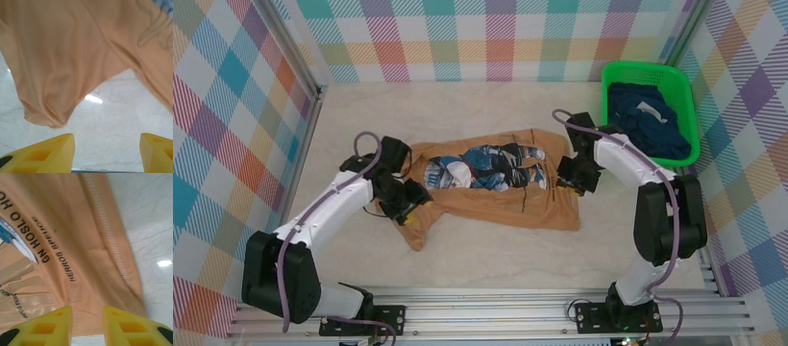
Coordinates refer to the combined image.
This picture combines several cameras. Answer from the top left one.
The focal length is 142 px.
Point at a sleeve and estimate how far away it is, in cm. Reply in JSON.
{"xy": [47, 101], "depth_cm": 15.8}
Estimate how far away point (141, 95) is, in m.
0.214
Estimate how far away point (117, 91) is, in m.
0.195
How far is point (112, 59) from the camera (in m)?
0.168
